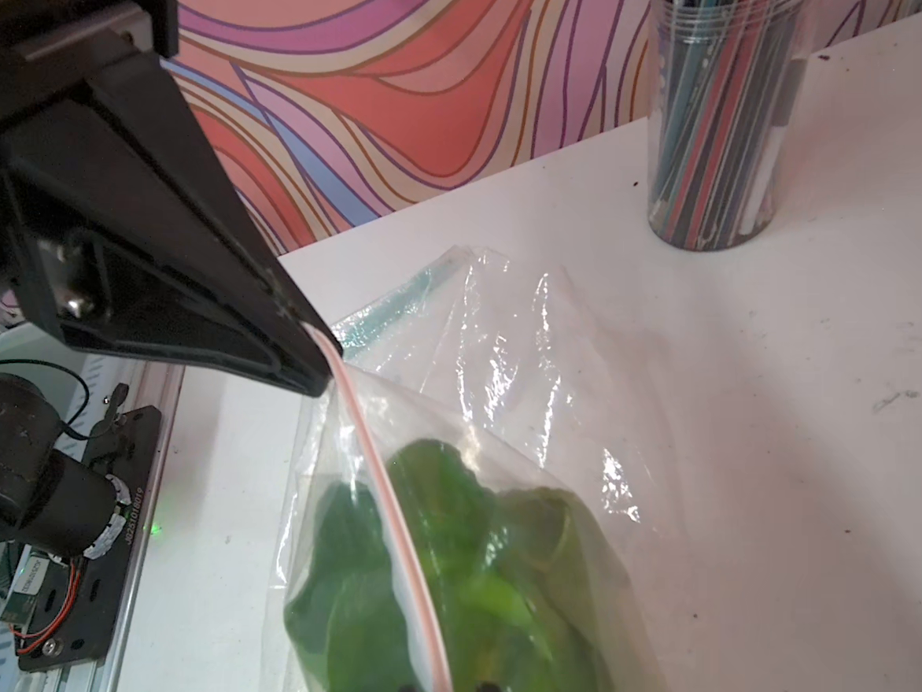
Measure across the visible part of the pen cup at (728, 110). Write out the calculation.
True size ≈ 14.4 cm
Edges: (723, 248), (732, 1)
Apparent size = sqrt((732 - 723)^2 + (248 - 1)^2) = 247 px
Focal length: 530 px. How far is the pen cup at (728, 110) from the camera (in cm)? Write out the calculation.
Distance = focal length * true size / apparent size = 530 * 14.4 / 247 = 30.9 cm
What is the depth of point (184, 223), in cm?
12.4
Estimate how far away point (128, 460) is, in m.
0.43
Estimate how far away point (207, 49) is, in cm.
44.3
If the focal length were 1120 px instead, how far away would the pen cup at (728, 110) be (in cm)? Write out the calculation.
Distance = focal length * true size / apparent size = 1120 * 14.4 / 247 = 65.3 cm
